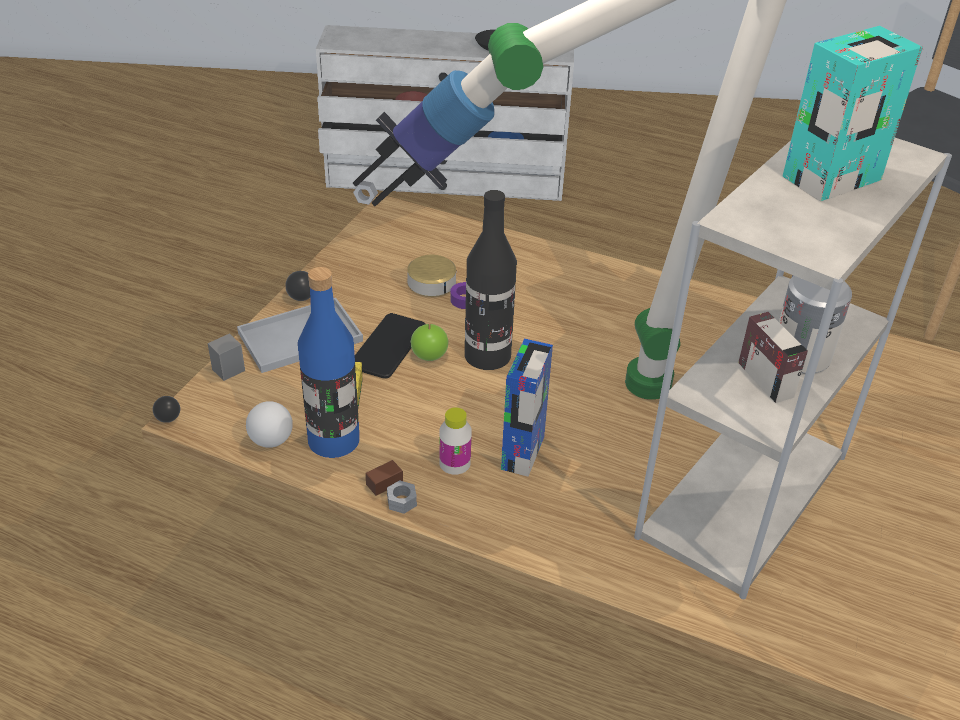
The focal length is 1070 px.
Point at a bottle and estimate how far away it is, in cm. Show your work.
Position in the image: (328, 373)
Opposite edges: (300, 364), (354, 360)
Span in the image = sqrt((354 - 300)^2 + (364 - 360)^2) = 54 px
Real span ≈ 7.3 cm
Depth = focal length * real span / span in the image = 1070 * 7.3 / 54 = 144.6 cm
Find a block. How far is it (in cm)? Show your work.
Position in the image: (383, 477)
Opposite edges: (368, 485), (401, 469)
Span in the image = sqrt((401 - 368)^2 + (485 - 469)^2) = 37 px
Real span ≈ 5.2 cm
Depth = focal length * real span / span in the image = 1070 * 5.2 / 37 = 150.4 cm
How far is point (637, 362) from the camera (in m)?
1.685
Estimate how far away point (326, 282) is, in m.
1.385
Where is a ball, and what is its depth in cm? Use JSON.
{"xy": [166, 409], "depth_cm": 157.7}
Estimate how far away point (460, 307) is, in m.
1.832
